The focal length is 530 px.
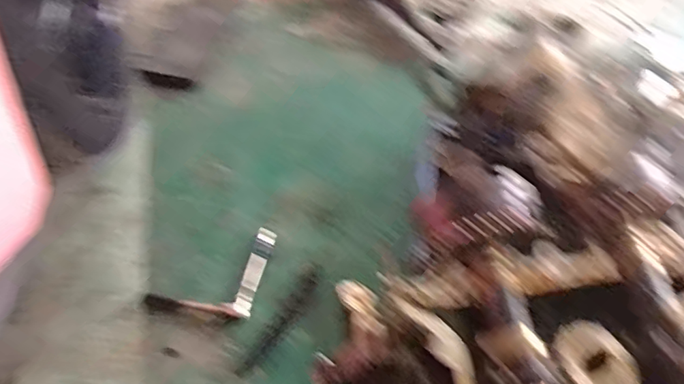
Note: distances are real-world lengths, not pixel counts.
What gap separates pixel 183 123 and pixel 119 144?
144 mm

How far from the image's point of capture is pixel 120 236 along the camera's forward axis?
1098mm

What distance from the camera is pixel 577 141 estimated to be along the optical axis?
884 millimetres

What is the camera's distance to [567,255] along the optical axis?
36.5 cm

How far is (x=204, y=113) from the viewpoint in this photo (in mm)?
1188

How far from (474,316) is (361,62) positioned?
0.985 meters

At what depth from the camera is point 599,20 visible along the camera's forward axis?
4.426 feet

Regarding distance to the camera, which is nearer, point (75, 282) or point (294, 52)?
point (75, 282)

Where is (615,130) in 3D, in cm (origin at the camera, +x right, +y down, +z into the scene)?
(45.0, -10.1, 86.6)

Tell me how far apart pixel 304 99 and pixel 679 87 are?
81.5 centimetres

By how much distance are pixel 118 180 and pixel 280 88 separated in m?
0.408

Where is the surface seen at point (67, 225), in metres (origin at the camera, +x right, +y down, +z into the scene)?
(-0.520, 0.064, 0.997)

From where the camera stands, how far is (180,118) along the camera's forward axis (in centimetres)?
117.5

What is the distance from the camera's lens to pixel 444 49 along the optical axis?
1261 millimetres

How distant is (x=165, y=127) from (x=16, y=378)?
561 mm

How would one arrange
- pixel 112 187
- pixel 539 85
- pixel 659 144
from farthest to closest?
pixel 112 187, pixel 539 85, pixel 659 144

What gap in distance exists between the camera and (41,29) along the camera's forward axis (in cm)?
93.5

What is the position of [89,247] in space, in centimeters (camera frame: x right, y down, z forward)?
(-49.8, 11.0, 103.9)

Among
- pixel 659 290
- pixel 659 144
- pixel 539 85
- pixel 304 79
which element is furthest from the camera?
pixel 304 79

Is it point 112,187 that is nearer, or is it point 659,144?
point 659,144

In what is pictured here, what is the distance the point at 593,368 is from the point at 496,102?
2.418 ft

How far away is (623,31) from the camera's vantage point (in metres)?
1.327

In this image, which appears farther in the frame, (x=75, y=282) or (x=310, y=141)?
(x=310, y=141)
